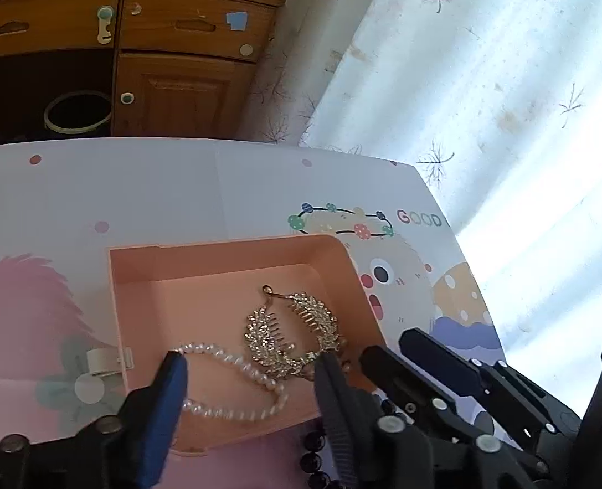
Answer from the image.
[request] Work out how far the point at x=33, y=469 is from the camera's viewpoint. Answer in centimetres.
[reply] 4.8 cm
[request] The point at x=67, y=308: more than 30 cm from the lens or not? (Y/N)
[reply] N
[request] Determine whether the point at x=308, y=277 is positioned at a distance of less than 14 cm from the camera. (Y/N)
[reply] N
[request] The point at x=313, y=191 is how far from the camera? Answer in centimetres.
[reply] 36.5 cm
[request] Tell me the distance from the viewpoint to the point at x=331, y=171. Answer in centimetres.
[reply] 39.9 cm
